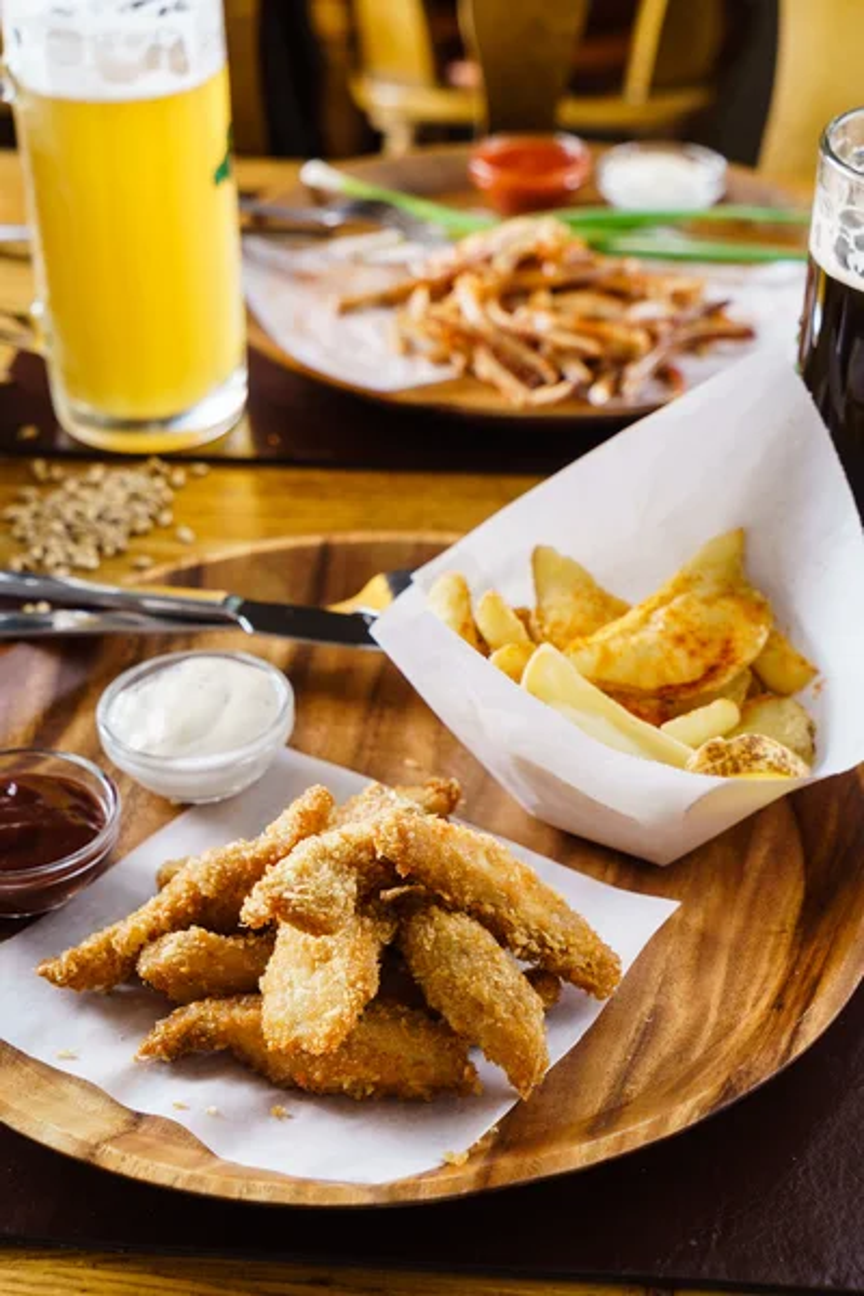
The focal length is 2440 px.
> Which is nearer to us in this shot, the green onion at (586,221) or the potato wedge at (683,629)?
potato wedge
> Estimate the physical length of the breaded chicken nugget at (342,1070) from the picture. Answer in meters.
0.096
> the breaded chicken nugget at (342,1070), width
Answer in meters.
0.030
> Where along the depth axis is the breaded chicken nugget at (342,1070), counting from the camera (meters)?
0.725
